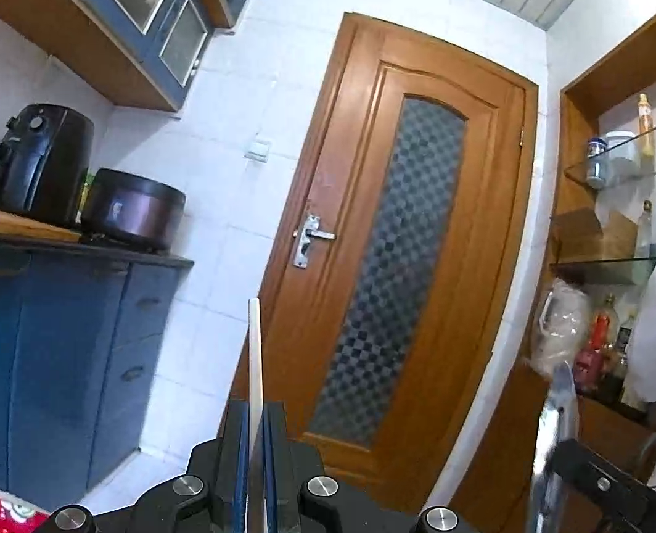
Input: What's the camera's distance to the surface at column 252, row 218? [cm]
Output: It's roughly 129 centimeters from the lens.
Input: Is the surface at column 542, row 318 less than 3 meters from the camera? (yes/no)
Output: Yes
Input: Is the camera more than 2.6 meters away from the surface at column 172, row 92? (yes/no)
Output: No
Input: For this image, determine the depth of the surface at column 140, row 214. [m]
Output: Depth: 0.98 meters.
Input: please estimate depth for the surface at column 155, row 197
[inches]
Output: The camera is 40 inches from the surface at column 155, row 197.
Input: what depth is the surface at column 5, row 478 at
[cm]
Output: Roughly 45 centimeters from the viewpoint.
